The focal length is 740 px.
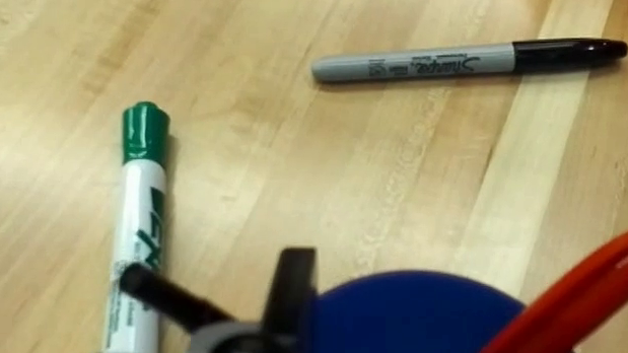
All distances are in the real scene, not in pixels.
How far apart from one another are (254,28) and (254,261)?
115mm

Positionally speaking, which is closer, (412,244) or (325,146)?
(412,244)

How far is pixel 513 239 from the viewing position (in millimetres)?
283

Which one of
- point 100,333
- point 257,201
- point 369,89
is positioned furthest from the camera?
point 369,89

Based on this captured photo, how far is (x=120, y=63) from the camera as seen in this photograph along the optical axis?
33.4 centimetres

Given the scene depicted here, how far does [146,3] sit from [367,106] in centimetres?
11.4

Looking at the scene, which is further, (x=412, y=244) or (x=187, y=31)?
(x=187, y=31)

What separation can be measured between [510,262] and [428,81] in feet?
0.29

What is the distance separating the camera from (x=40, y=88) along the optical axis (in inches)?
12.92

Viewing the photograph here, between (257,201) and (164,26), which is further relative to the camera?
(164,26)

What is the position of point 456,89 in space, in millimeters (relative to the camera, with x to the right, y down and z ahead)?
(61, -37, 318)

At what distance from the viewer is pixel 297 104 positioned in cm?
32.0

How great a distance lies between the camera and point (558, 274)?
0.901ft

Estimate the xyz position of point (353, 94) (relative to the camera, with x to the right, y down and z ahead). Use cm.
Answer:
(1.7, -3.5, 32.0)

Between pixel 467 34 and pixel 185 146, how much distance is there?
0.438ft

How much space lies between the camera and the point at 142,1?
35.0 cm

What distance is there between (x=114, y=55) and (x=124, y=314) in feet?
0.43

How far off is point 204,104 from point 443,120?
0.10 meters

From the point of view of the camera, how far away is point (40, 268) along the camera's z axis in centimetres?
28.4

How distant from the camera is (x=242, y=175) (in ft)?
1.00

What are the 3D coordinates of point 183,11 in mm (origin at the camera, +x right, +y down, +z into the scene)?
(-58, -75, 347)

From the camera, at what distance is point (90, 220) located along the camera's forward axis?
11.57 inches

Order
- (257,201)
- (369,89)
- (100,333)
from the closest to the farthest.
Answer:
(100,333), (257,201), (369,89)
